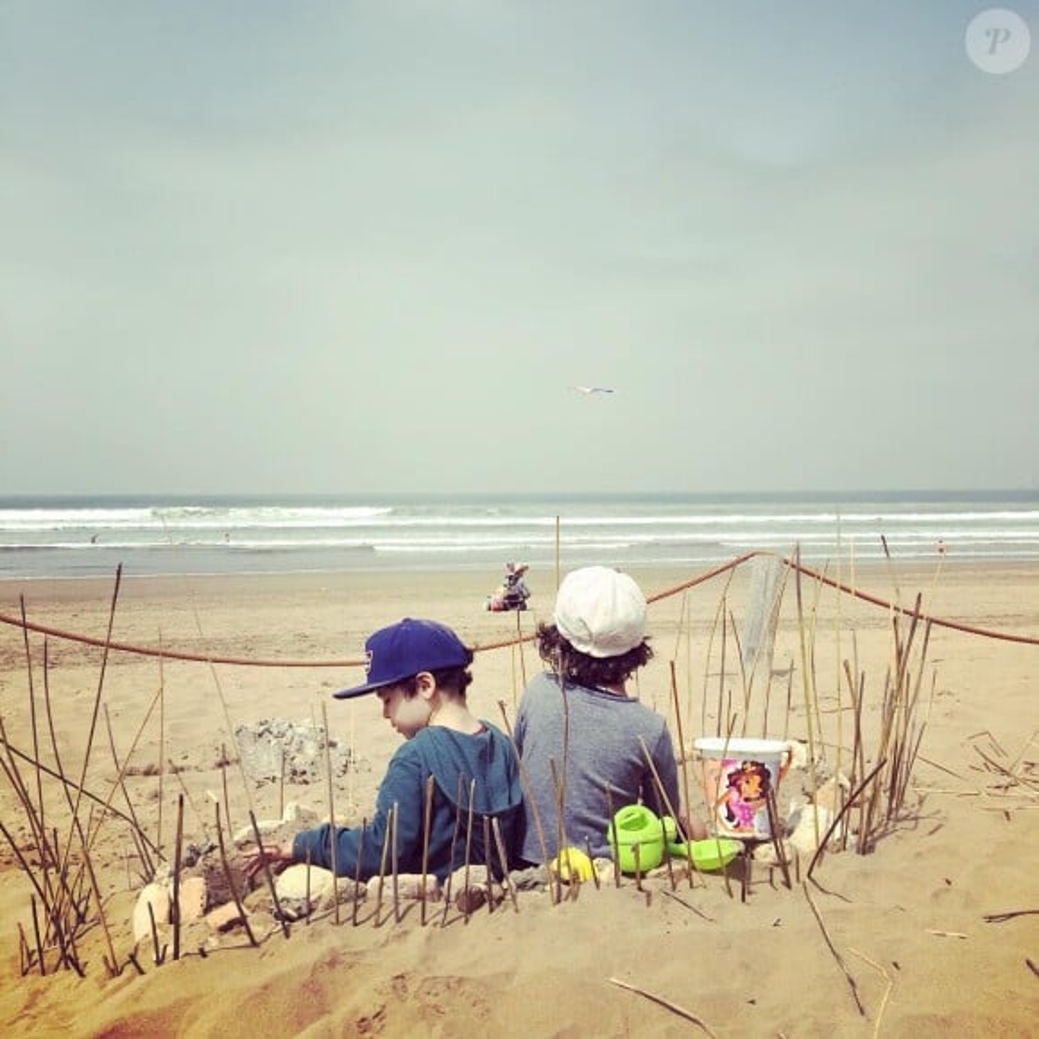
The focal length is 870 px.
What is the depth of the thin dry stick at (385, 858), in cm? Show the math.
Edge pixels: (391, 807), (375, 925)
Actual size ≈ 28.3 cm
Size in the image = sqrt((391 - 375)^2 + (925 - 807)^2) = 119 px
Distance from the camera = focal length * actual size / size in the image = 870 * 28.3 / 119 = 206.9 cm
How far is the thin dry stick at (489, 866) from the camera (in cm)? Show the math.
Edge pixels: (486, 817), (491, 911)
Actual size ≈ 21.8 cm
Size in the image = sqrt((491 - 486)^2 + (911 - 817)^2) = 94 px
Distance from the camera = focal length * actual size / size in the image = 870 * 21.8 / 94 = 201.8 cm
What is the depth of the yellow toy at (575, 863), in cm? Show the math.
Edge pixels: (550, 866), (594, 866)
Actual size ≈ 10.8 cm
Size in the image = 594 - 550 = 44 px
Distance from the camera = focal length * actual size / size in the image = 870 * 10.8 / 44 = 213.5 cm
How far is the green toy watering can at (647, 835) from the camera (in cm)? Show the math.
Edge pixels: (639, 804), (639, 875)
Actual size ≈ 18.0 cm
Size in the image = 875 - 804 = 71 px
Distance from the camera = focal length * actual size / size in the image = 870 * 18.0 / 71 = 220.6 cm
